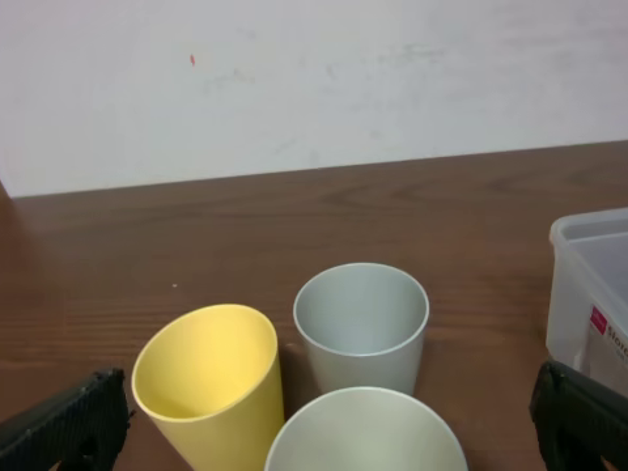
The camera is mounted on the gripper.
Q: Should you shift left or right to be lined up with the yellow cup at (211, 385)?
A: left
Q: Please estimate how far the yellow cup at (211, 385) lies ahead of the gripper tips along its pointing axis. (in mm) A rough figure will do. Just the number.
A: 132
